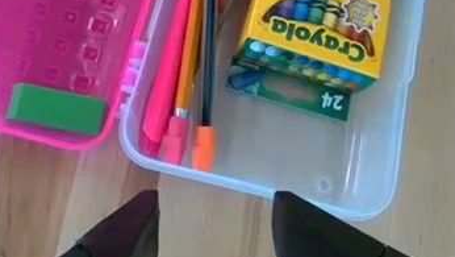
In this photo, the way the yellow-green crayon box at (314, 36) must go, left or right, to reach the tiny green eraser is left.
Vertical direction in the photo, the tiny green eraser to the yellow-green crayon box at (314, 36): up.
